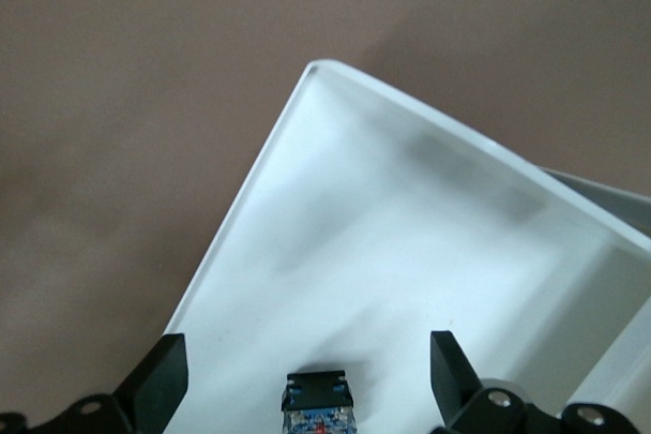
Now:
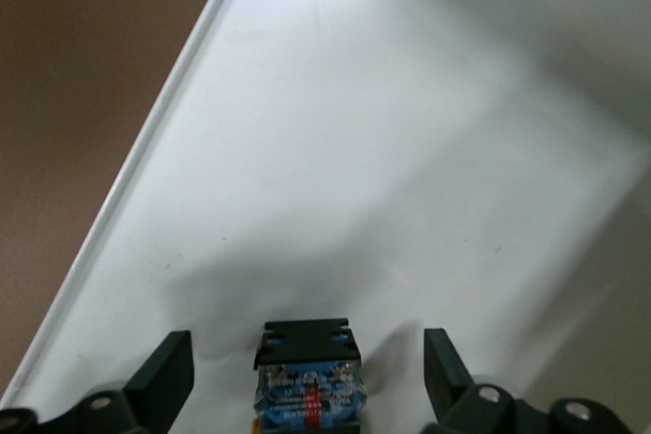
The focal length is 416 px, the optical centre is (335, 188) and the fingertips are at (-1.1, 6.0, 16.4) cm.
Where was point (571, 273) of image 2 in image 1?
[503, 337]
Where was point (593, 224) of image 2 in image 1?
[518, 304]
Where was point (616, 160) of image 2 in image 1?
[533, 260]
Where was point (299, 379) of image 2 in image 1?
[311, 419]
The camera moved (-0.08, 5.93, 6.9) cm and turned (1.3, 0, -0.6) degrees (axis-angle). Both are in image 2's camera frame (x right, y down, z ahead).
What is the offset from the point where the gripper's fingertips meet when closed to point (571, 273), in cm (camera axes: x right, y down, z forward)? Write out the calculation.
Match in image 1: (503, 337)
Lens distortion: small
Corrected for the turn = (503, 337) rotated by (-1.3, 0, 0.6) degrees = (503, 350)
Shift in y = 350 - 273 = 77 px
Pixels from centre = 350 - 188 = 162 px
Depth = (focal length * move down - pixels from centre * move ahead) / shift = (416 * 5.93 - 162 * 6.9) / 77 = (2466.88 - 1117.8) / 77 = 1349.08 / 77 = 17.5 cm
Right of the camera = (x - centre x) * depth / focal length = (571 - 335) * 17.5 / 416 = 9.9 cm
Down from the camera = (y - centre y) * depth / focal length = (273 - 188) * 17.5 / 416 = 3.6 cm
From the fingertips = (right, down, depth) - fingertips = (9.9, 3.6, 17.5) - (-1.1, 6.0, 16.4) = (11.0, -2.4, 1.1) cm
Between the fingers? no
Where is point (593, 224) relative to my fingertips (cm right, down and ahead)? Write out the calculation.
Match in image 1: (518, 304)
Lens distortion: small
Corrected for the turn = (518, 304) rotated by (-1.3, 0, 0.6) degrees = (518, 316)
Shift in y = 316 - 224 = 92 px
Pixels from centre = 316 - 188 = 128 px
Depth = (focal length * move down - pixels from centre * move ahead) / shift = (416 * 5.93 - 128 * 6.9) / 92 = (2466.88 - 883.2) / 92 = 1583.68 / 92 = 17.2 cm
Right of the camera ≈ 10.8 cm
Down from the camera ≈ 1.5 cm
From the fingertips = (right, down, depth) - fingertips = (10.8, 1.5, 17.2) - (-1.1, 6.0, 16.4) = (11.9, -4.5, 0.8) cm
Between the fingers? no
